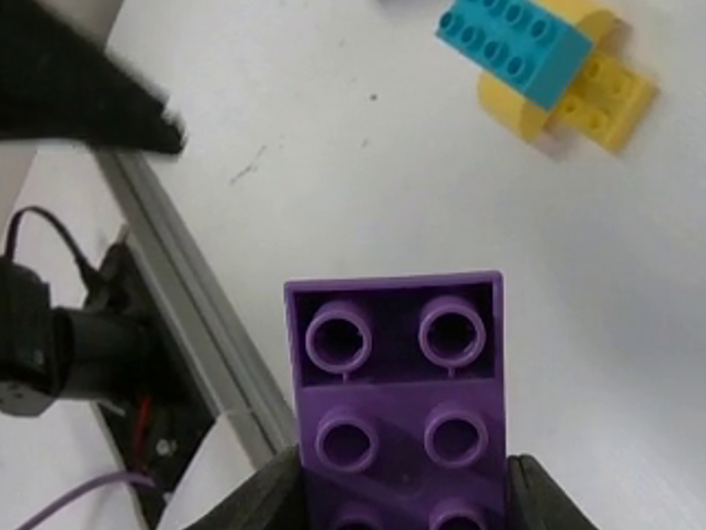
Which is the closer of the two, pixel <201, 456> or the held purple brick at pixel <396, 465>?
The held purple brick at pixel <396, 465>.
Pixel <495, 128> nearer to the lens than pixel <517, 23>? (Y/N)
N.
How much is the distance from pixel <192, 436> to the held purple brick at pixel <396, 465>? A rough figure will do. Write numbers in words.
Forty-five centimetres.
